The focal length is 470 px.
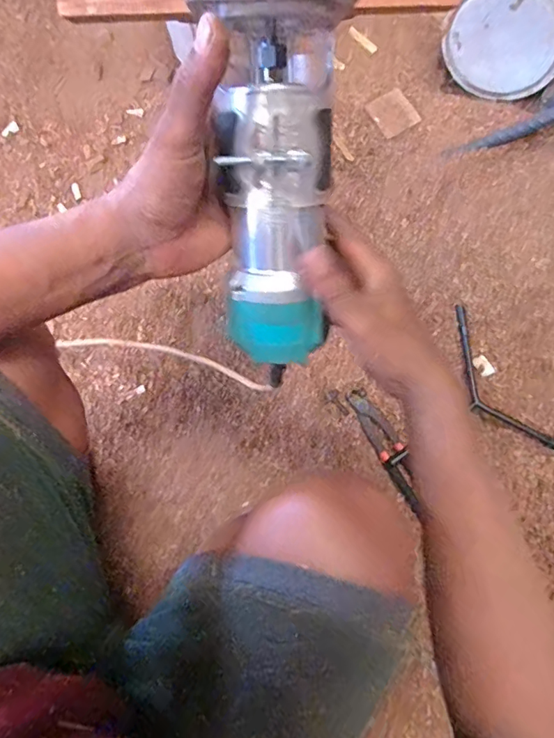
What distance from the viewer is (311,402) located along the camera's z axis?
68.8 centimetres

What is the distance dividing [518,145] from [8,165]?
0.808m

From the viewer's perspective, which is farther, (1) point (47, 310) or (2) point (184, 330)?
(2) point (184, 330)

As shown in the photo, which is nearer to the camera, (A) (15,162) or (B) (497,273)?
(B) (497,273)

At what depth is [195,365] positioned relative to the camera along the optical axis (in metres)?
0.702

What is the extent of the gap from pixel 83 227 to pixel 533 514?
610 millimetres

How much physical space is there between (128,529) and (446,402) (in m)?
0.530

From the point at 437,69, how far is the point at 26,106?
718 millimetres

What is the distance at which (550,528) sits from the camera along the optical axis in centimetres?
58.9

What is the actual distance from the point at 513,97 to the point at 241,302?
0.680 metres

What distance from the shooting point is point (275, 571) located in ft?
0.854

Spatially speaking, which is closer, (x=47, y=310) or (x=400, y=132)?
(x=47, y=310)

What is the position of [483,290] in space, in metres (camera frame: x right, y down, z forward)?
(0.299, -0.114, 0.672)

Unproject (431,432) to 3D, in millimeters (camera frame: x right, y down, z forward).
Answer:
(106, 42, 326)

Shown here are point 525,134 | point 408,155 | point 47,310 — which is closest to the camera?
point 47,310

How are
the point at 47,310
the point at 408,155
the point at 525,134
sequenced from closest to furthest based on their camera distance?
1. the point at 47,310
2. the point at 525,134
3. the point at 408,155

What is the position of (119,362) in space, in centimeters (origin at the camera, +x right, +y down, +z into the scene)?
(-23.3, -1.1, 70.1)

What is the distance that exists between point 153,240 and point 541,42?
680 mm

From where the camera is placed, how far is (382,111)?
2.460 feet

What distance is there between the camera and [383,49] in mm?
790

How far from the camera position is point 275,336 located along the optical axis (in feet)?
1.031

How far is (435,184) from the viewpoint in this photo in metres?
0.690

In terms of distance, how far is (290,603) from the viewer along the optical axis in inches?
10.35
